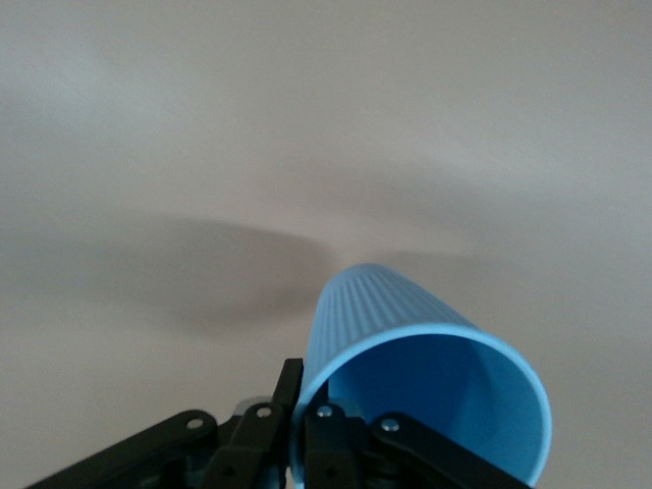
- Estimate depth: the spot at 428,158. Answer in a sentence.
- The spot at 428,158 appears at a camera distance of 10.1 in.
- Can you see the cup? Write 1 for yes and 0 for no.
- 1
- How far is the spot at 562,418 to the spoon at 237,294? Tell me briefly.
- I don't see the spoon anywhere in the frame.
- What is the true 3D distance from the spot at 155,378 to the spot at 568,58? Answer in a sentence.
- The segment joining the spot at 155,378 and the spot at 568,58 has a length of 13.7 in.
